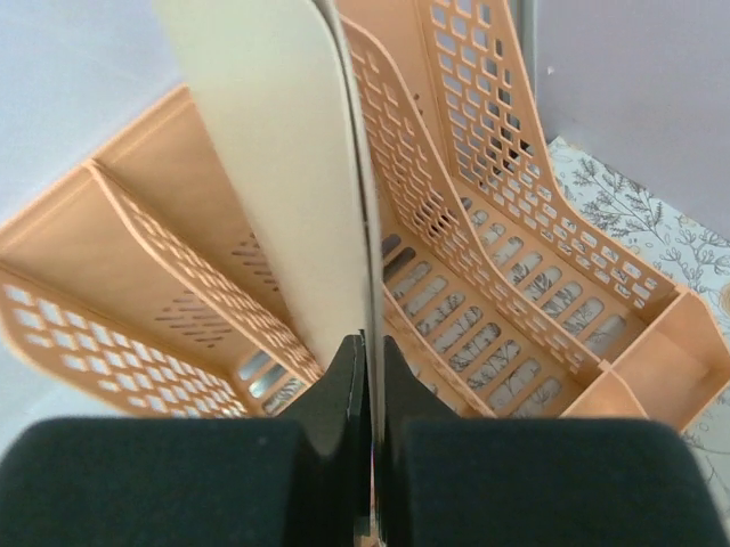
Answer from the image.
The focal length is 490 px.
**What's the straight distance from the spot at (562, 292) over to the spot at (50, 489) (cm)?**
roughly 46 cm

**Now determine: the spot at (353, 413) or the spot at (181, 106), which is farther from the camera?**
the spot at (181, 106)

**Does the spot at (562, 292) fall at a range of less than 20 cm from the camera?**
no

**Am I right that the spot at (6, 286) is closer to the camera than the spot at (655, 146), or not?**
yes

